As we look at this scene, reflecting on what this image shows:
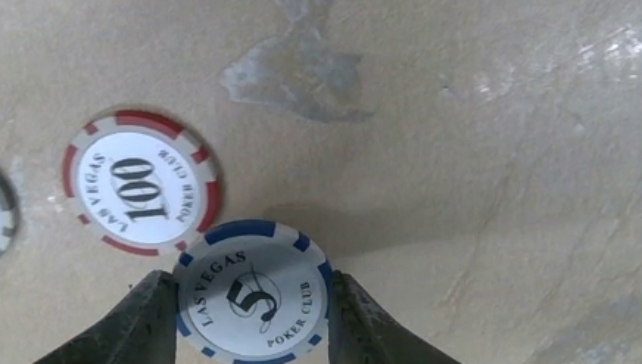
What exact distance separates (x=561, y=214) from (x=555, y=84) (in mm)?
32

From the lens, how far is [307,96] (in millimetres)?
144

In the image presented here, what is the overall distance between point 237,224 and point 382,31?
52mm

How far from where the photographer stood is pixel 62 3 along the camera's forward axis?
13.7 centimetres

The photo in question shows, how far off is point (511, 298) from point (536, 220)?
23 millimetres

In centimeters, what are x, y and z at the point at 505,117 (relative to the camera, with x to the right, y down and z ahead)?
(4.0, -1.4, 14.3)

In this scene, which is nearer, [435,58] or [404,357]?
[404,357]

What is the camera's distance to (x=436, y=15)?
133 millimetres

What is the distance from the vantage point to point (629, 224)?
0.502 ft

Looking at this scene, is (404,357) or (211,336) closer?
(404,357)

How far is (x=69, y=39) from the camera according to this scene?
5.54 inches

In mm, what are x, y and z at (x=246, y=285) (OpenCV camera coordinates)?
(-17, 24, 147)

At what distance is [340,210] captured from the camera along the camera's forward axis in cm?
15.7

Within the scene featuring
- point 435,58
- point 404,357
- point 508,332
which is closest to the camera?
point 404,357

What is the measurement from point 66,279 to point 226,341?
5.5 centimetres

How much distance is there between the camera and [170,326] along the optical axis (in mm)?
108

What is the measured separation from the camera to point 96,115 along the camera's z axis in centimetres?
15.0

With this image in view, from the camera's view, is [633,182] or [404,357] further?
[633,182]

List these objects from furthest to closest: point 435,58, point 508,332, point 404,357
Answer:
point 508,332 > point 435,58 > point 404,357

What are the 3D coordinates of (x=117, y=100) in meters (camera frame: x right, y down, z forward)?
(-0.048, -0.019, 0.147)

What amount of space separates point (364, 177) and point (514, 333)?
0.060m

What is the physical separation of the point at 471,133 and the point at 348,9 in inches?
1.53

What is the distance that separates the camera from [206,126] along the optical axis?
14.9 cm
